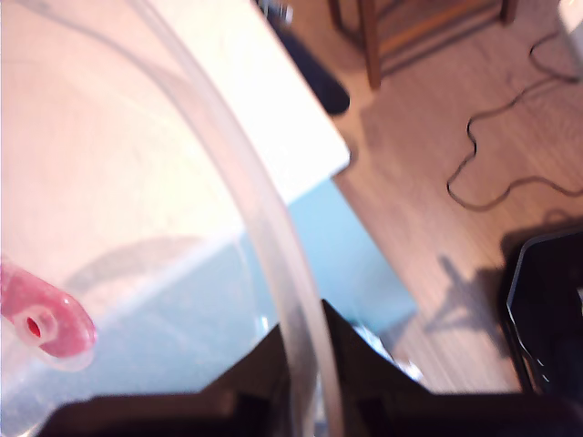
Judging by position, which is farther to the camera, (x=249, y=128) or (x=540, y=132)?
(x=540, y=132)

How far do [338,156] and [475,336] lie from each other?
0.83 meters

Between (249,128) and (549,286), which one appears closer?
(249,128)

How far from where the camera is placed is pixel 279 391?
0.08m

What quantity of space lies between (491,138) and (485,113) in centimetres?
7.2

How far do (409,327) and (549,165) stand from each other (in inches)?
20.47

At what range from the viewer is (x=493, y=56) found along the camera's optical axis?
108.9cm

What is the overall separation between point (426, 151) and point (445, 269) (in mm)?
315

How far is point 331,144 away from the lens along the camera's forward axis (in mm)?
273

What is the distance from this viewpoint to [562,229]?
3.098ft

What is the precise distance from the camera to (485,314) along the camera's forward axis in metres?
0.96

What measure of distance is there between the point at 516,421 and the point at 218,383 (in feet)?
0.18

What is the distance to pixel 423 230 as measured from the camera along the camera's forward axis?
1044 mm

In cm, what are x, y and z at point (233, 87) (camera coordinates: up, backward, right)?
(10.7, -31.6, -5.2)

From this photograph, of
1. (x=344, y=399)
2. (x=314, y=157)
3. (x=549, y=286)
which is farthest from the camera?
(x=549, y=286)

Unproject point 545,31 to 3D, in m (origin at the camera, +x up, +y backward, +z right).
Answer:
(0.506, -1.065, 0.627)

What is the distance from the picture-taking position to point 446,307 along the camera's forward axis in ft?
3.24

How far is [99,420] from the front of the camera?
5.4cm

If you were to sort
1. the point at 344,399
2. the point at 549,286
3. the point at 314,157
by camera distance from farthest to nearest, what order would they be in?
the point at 549,286
the point at 314,157
the point at 344,399

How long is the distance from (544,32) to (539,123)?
0.25 meters

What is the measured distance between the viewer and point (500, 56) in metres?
1.08

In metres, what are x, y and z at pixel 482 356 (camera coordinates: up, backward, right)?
(-0.296, -0.943, 0.410)

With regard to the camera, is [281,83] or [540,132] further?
[540,132]
